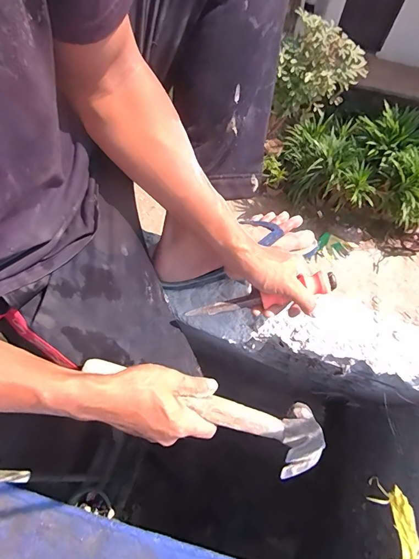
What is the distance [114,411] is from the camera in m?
0.364

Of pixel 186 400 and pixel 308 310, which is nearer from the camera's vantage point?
pixel 186 400

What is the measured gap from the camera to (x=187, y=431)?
38.4 cm

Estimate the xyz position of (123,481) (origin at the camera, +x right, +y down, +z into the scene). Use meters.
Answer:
(-0.535, 1.261, 2.204)

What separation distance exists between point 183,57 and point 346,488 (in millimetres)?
834

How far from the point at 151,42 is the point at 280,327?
1.335ft

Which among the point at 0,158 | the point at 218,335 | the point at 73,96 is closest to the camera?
the point at 0,158

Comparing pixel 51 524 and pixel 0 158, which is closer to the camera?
pixel 0 158

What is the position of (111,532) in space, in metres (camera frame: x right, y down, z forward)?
(-0.108, 0.280, 0.389)

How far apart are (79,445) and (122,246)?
2.226 meters

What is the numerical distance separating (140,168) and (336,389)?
0.560 meters

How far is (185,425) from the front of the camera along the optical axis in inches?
15.08

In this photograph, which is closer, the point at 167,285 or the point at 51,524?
the point at 51,524

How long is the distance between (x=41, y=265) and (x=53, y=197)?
8.6 cm

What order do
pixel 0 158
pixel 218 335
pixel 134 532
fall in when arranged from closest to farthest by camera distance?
pixel 0 158 → pixel 134 532 → pixel 218 335

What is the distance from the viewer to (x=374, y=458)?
66.9cm

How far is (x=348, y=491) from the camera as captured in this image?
28.40 inches

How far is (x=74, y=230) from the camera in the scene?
0.420m

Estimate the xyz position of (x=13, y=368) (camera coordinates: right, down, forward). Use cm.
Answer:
(-19.0, 8.6, 34.2)

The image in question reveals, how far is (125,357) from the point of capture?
0.468 m

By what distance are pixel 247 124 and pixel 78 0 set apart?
0.245 m

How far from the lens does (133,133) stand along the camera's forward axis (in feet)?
1.205

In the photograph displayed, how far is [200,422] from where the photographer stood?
0.402 meters
